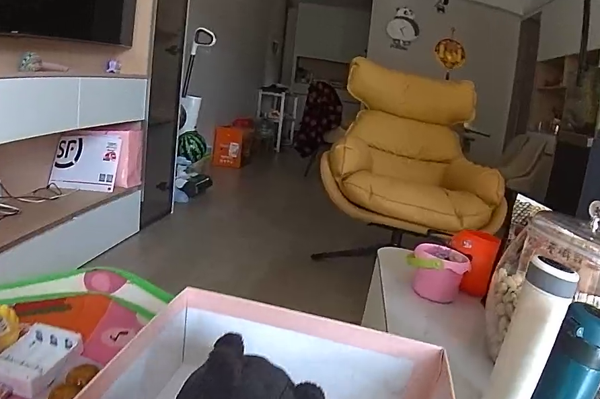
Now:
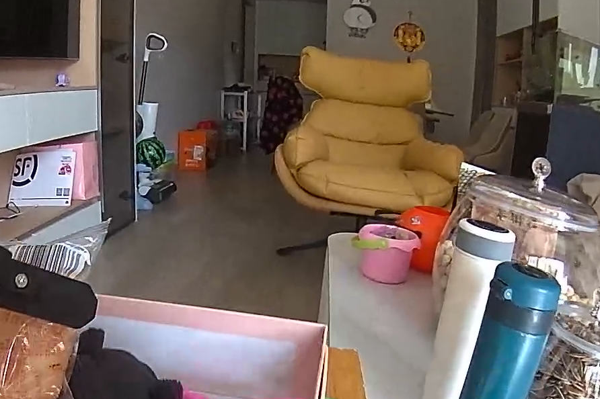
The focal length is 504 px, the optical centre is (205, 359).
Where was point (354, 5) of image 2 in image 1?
[398, 16]
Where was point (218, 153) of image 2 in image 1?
[253, 152]
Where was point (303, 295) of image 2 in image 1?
[342, 302]
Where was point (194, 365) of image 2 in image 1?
[318, 372]
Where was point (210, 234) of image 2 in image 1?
[245, 232]
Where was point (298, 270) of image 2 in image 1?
[334, 277]
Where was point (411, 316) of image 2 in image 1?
[462, 336]
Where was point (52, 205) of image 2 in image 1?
[94, 190]
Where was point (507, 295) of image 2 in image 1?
[579, 332]
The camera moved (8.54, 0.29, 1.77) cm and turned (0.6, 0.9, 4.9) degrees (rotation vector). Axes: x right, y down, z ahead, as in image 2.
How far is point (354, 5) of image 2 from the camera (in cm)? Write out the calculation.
In image 1: (398, 16)
Lens distortion: too large to triangulate
Depth by eye: about 443.3 cm
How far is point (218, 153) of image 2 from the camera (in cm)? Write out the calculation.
In image 1: (253, 152)
Lens distortion: too large to triangulate
Depth by eye: about 470.2 cm
